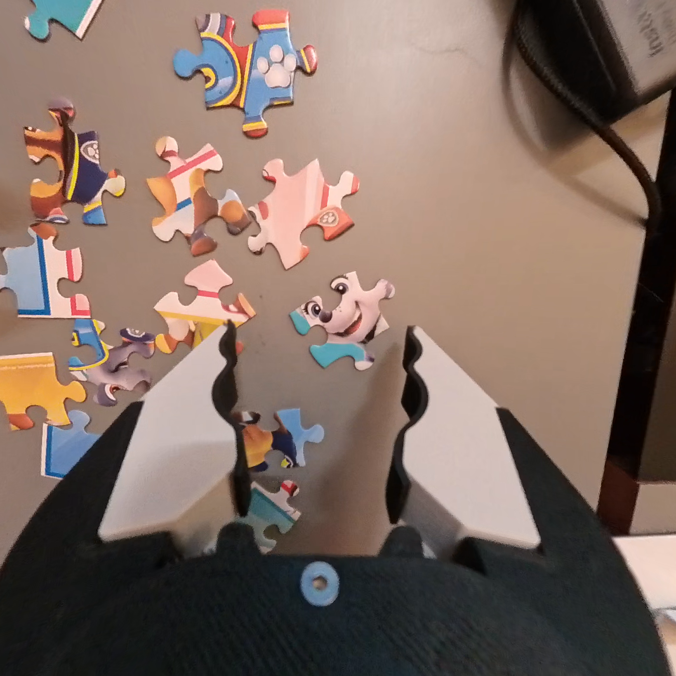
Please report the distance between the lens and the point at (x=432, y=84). Depth: 15.1 cm.
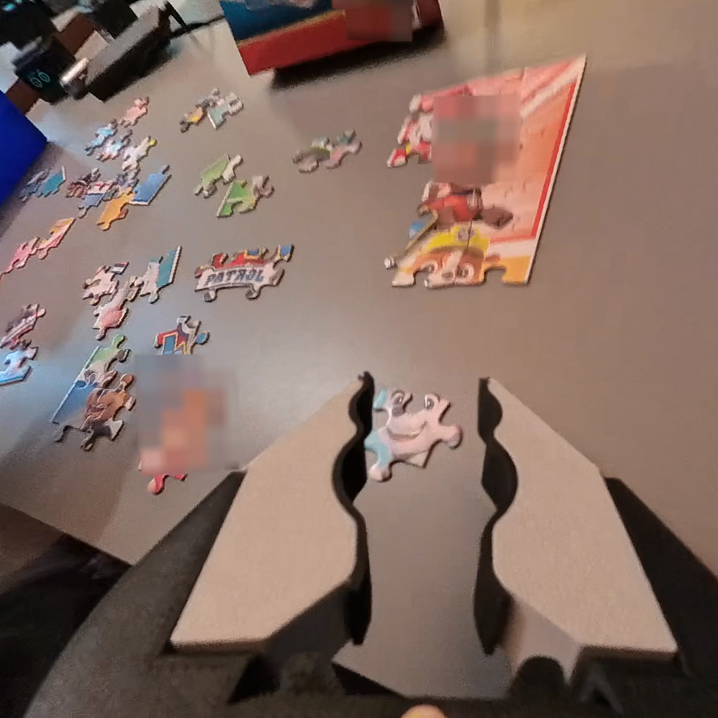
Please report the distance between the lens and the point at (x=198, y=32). Depth: 67.7 cm.
